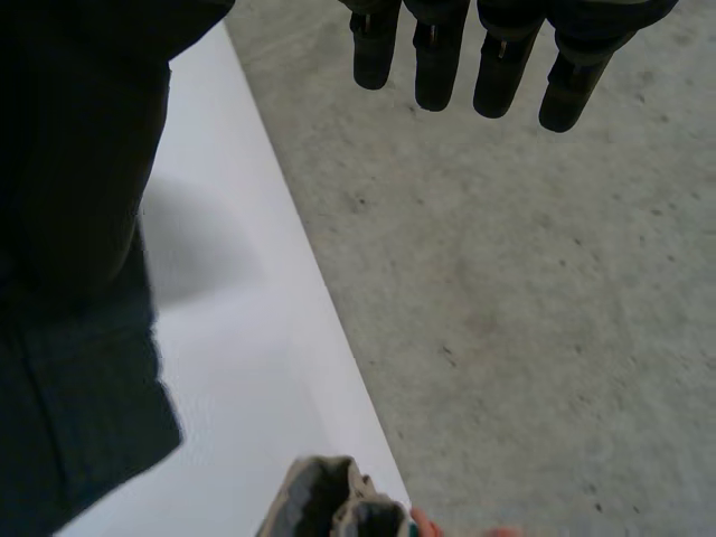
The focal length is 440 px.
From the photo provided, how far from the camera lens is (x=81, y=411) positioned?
0.513 feet

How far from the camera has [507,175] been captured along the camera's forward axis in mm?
487

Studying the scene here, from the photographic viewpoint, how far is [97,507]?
0.491ft

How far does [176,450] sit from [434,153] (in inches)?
15.96

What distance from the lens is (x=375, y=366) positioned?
0.54m

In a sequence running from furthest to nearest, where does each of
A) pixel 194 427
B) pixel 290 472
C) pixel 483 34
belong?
pixel 483 34
pixel 290 472
pixel 194 427

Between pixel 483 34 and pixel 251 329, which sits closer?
pixel 251 329

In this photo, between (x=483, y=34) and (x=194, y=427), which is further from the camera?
(x=483, y=34)

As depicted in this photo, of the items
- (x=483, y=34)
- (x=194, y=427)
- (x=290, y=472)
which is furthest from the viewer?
(x=483, y=34)

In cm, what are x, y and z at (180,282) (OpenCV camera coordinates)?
(-9.6, 1.0, 24.3)

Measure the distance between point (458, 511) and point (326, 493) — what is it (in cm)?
35.0

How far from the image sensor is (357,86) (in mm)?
505

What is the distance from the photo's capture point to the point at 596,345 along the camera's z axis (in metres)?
0.49

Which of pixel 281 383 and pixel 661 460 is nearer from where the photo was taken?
pixel 281 383

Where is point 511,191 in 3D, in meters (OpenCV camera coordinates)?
(0.175, -0.081, 0.488)

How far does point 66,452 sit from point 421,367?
42.5cm

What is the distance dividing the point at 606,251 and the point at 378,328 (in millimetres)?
268

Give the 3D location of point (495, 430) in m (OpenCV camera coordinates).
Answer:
(0.167, 0.196, 0.521)

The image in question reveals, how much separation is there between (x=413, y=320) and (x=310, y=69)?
1.041 feet

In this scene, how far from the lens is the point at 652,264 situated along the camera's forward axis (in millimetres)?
470

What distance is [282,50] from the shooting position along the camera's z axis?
1.691 feet

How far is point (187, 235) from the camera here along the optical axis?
269 mm

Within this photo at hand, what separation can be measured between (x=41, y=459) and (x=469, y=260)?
1.436ft
